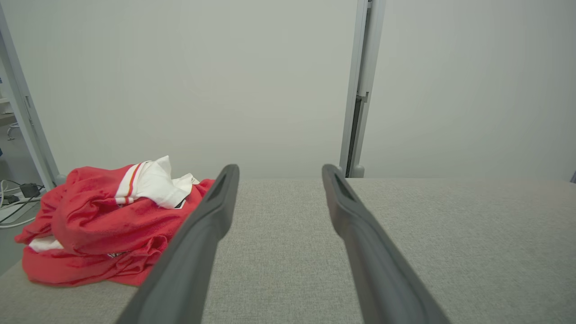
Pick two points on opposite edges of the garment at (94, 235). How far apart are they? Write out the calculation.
Real span ≈ 18.2 cm
Edge pixels: (59, 285), (148, 161)
Span in pixels = √((148 − 59)² + (285 − 161)²) = 153 px
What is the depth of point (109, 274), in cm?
23.8
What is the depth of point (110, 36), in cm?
62.1
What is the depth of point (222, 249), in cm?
28.7
